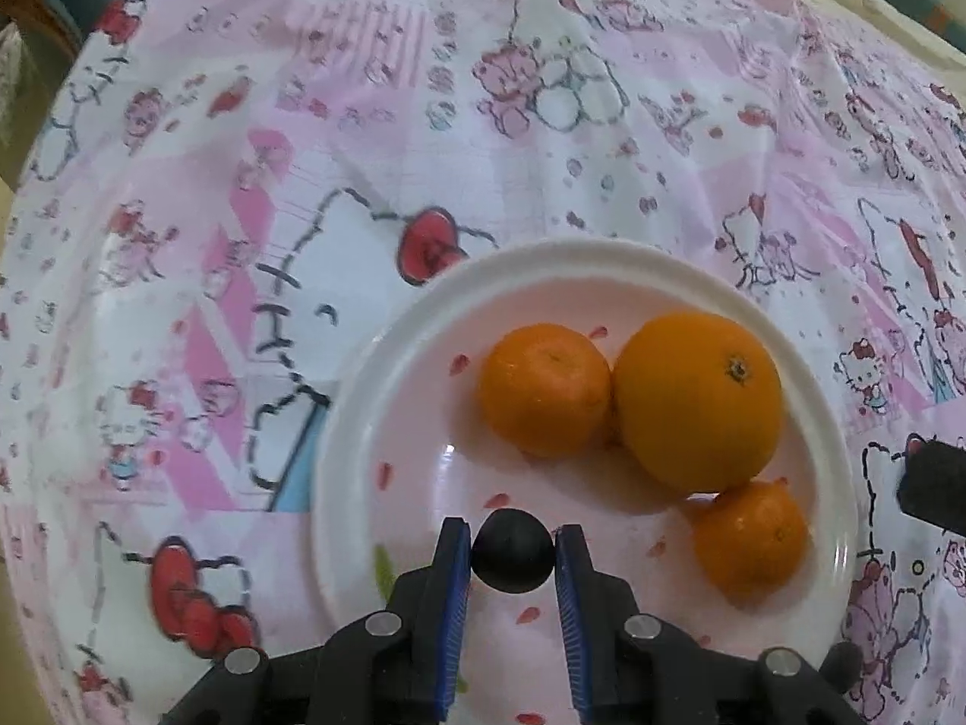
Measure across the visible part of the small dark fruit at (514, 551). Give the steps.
True span: about 2.2 cm
Endpoints: (490, 588), (536, 519)
Span in pixels = sqrt((536 - 490)^2 + (588 - 519)^2) = 83 px
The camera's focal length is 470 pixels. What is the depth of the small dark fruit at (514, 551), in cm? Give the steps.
Depth = focal length * true span / span in pixels = 470 * 2.2 / 83 = 12.5 cm
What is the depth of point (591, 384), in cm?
14.5
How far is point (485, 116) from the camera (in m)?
0.204
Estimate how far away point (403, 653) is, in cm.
7.5
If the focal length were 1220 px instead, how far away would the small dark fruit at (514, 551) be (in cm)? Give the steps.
Depth = focal length * true span / span in pixels = 1220 * 2.2 / 83 = 32.3 cm
